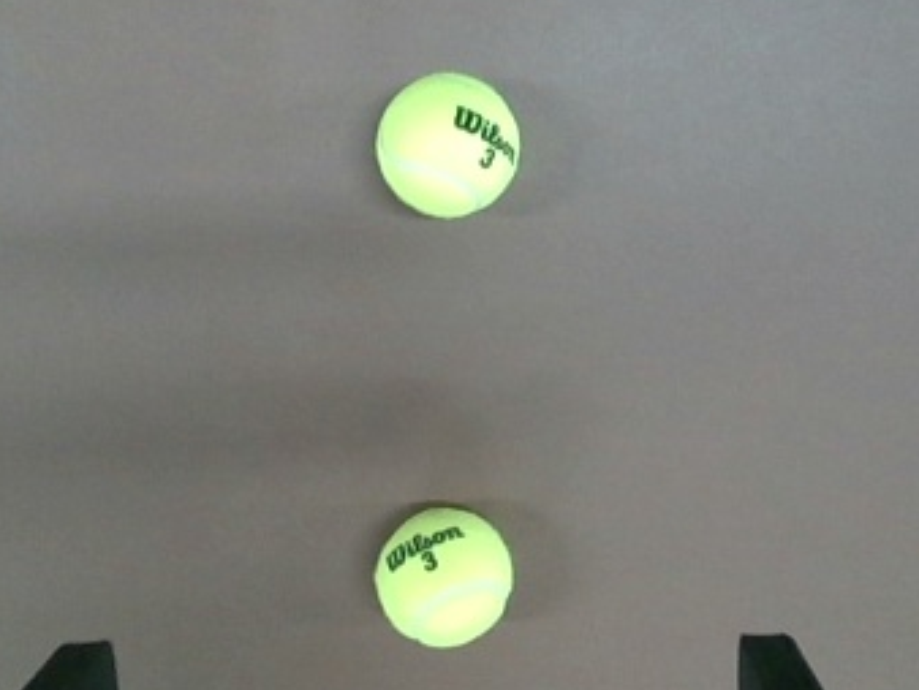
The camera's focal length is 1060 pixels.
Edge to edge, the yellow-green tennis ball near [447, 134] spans 6.5 cm.
